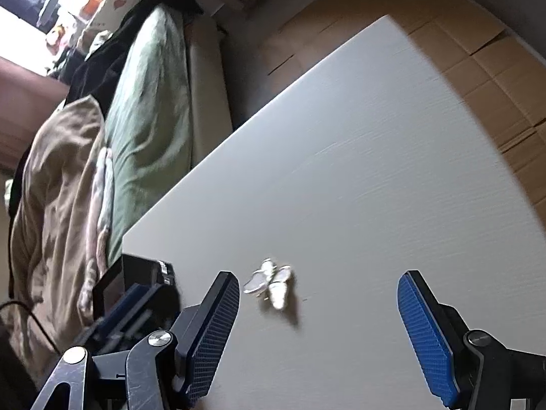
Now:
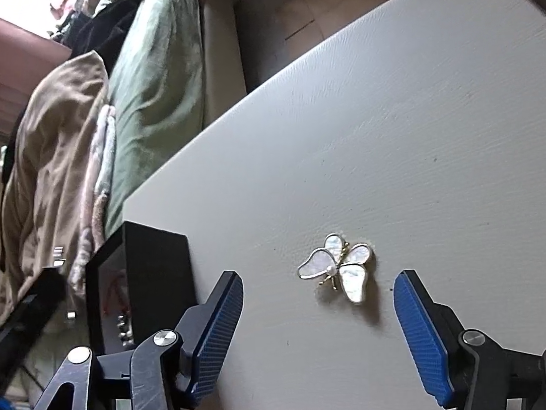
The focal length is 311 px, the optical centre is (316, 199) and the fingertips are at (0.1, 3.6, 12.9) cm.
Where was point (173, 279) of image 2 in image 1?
[161, 298]
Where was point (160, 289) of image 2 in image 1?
[151, 306]
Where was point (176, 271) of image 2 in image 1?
[165, 293]
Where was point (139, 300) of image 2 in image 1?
[136, 319]
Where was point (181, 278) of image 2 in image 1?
[169, 298]
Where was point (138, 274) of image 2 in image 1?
[135, 296]
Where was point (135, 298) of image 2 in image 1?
[133, 317]
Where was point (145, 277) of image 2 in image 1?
[141, 299]
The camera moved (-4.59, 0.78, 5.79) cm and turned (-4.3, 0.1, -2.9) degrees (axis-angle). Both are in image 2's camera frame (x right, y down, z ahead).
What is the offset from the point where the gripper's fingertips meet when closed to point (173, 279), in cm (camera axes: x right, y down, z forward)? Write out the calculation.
Match in image 1: (161, 298)
Lens distortion: too large to triangulate
Estimated depth ≈ 20.8 cm
Right of the camera ≈ -10.6 cm
Down from the camera ≈ 5.9 cm
From the fingertips = (right, down, depth) - fingertips = (-10.6, 5.9, 20.8) - (0.1, 3.6, 12.9) = (-10.7, 2.3, 7.9) cm
Between the fingers? no
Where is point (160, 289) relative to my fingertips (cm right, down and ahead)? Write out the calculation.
Match in image 1: (151, 306)
Lens distortion: too large to triangulate
Estimated depth ≈ 19.3 cm
Right of the camera ≈ -11.0 cm
Down from the camera ≈ 6.3 cm
From the fingertips = (right, down, depth) - fingertips = (-11.0, 6.3, 19.3) - (0.1, 3.6, 12.9) = (-11.1, 2.7, 6.4) cm
Between the fingers? no
